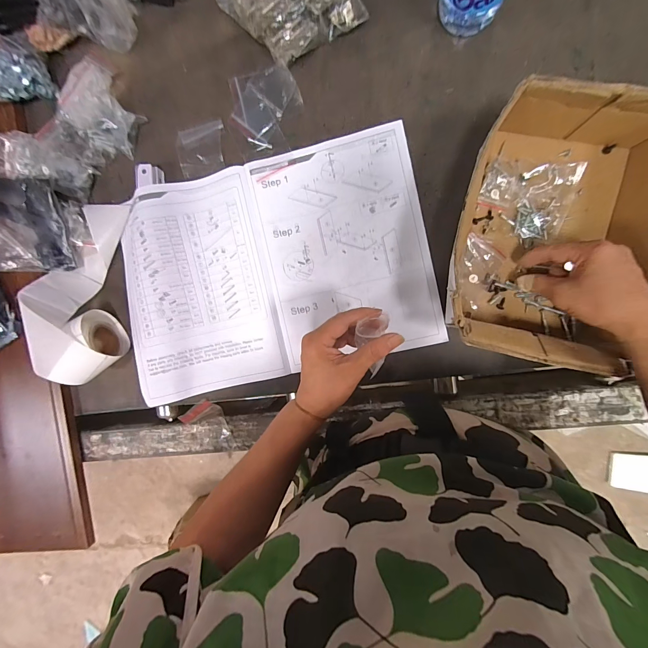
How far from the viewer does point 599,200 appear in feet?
1.251

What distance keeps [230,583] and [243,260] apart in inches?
13.51

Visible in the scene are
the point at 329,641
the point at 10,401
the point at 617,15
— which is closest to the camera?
the point at 329,641

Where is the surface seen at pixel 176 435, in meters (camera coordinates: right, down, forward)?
(-0.215, 0.163, 0.467)

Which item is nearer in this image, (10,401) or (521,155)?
(521,155)

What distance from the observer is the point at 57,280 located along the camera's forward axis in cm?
44.3

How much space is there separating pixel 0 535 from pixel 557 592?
28.57 inches

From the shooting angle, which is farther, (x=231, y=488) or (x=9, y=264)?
(x=9, y=264)

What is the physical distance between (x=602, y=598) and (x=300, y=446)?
0.767 ft

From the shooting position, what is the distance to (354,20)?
390 millimetres

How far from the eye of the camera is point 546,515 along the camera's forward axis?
193 mm

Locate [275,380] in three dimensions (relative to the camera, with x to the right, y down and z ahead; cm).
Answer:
(-6.6, 7.7, 43.5)

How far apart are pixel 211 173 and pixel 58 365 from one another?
31.6 cm

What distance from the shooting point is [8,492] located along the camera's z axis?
49.3cm

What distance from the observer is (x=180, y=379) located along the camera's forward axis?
44.1cm

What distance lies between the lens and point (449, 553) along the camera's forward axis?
0.169 metres

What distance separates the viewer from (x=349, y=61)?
40.7cm

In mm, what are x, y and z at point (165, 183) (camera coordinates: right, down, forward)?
(-215, -191, 434)

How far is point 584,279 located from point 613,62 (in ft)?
0.941

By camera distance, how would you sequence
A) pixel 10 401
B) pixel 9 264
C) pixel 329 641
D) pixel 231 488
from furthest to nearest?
1. pixel 10 401
2. pixel 9 264
3. pixel 231 488
4. pixel 329 641

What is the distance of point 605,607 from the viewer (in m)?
0.144

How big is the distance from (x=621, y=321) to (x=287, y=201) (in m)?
0.372

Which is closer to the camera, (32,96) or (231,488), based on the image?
(231,488)
